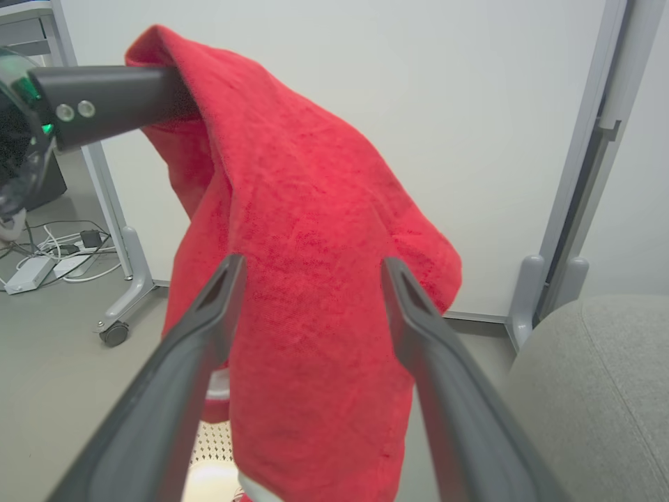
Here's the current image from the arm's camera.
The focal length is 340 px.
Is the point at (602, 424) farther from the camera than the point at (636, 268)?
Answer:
No
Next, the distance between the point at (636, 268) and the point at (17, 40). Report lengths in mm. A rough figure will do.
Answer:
1524 millimeters
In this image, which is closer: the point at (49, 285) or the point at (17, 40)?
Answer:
The point at (17, 40)
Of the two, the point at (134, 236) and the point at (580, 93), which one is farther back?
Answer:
The point at (134, 236)
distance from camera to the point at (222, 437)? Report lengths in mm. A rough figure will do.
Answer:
523 millimeters
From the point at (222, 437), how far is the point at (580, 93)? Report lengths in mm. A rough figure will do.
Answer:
790 millimeters
